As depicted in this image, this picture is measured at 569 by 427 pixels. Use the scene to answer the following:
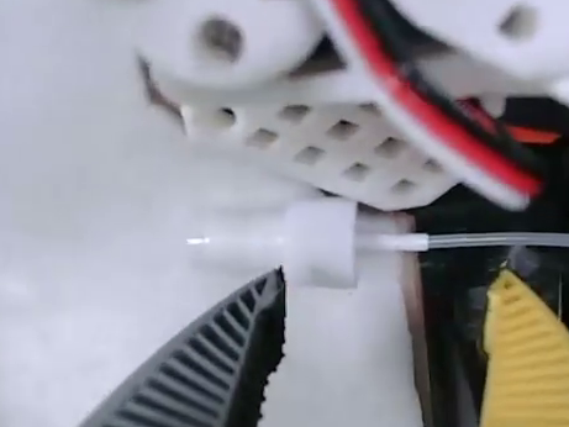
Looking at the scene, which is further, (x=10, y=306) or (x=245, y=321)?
(x=10, y=306)

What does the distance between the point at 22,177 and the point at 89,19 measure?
49mm

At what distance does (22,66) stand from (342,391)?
0.426 feet

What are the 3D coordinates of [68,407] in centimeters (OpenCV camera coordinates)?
(-7.0, 6.4, 19.1)

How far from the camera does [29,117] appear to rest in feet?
0.51

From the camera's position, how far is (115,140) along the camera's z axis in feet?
0.51

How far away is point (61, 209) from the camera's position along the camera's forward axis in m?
0.16

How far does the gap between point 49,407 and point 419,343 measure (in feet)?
0.40

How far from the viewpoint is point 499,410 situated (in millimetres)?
88

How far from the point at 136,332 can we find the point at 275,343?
72 mm

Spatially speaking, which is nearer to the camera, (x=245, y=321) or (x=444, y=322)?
(x=245, y=321)

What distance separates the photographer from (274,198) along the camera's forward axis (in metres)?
0.15

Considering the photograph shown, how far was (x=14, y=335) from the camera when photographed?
7.17 inches

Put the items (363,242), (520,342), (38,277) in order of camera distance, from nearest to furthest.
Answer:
(520,342)
(363,242)
(38,277)

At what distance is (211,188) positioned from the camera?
0.513 feet

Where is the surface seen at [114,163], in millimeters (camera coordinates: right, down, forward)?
(-47, -14, 157)

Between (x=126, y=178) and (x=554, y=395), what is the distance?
11.9cm

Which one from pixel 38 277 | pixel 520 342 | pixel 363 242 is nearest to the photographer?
pixel 520 342

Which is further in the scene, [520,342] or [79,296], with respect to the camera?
[79,296]

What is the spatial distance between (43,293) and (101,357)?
1.06 inches

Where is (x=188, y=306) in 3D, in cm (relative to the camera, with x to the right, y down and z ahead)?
(-2.9, 2.8, 17.4)

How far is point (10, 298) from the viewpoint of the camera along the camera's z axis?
177mm

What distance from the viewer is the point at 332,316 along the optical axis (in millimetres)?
166
